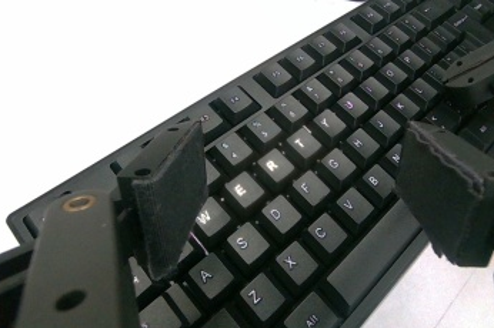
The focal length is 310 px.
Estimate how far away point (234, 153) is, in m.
0.144
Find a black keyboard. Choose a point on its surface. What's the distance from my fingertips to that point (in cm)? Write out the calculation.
Where the fingertips would meet: at (295, 157), depth ≈ 10.8 cm
Black keyboard: at (307, 240), depth ≈ 13.3 cm
Ahead = object depth − fingertip depth = 13.3 − 10.8 = 2.5 cm
Right of the fingertips ≈ 0.7 cm
Down from the fingertips ≈ 3.4 cm
Straight-line distance = √(ahead² + right² + down²) = √(2.5² + 0.7² + 3.4²) = 4.3 cm
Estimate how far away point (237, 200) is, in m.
0.134
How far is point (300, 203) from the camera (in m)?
0.140
